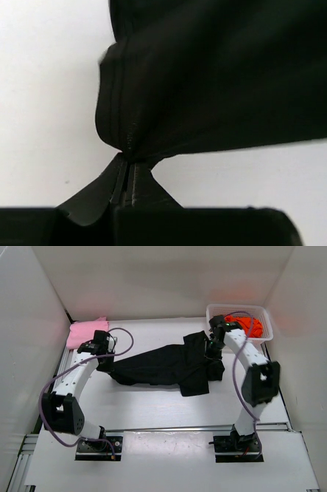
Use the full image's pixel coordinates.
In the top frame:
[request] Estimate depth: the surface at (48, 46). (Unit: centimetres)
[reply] That's 24.6cm.
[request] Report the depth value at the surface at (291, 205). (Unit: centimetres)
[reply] Close to 31.7cm.
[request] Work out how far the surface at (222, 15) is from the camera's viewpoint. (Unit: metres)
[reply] That's 0.221m.
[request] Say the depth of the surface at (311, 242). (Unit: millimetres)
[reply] Its depth is about 340mm.
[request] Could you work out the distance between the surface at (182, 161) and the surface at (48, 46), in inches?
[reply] ~6.5in
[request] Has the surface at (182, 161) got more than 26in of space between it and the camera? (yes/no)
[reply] no
